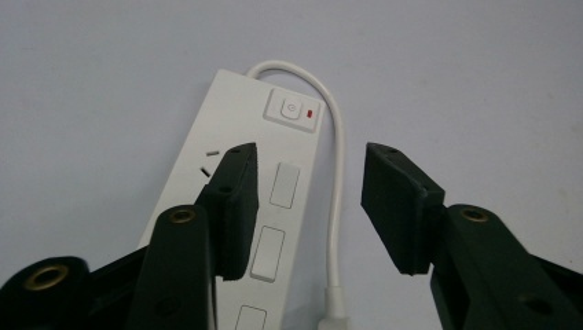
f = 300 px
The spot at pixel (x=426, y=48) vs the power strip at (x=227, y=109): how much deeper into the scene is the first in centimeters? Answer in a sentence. The spot at pixel (x=426, y=48) is farther by 10.7 cm.
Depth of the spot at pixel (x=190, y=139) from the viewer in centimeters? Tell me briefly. Around 19.3 cm.
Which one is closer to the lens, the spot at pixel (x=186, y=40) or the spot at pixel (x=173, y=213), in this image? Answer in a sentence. The spot at pixel (x=173, y=213) is in front.
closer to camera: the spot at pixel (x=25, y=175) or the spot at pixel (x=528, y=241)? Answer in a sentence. It looks like the spot at pixel (x=25, y=175) is nearer.
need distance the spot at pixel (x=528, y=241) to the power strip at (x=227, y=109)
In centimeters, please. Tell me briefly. Estimated: 25.7 cm.
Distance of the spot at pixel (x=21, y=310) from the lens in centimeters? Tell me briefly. Estimated at 5.1 cm.
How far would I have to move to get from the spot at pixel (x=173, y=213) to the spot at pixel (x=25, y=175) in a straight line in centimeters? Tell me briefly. Looks like 18.1 cm.
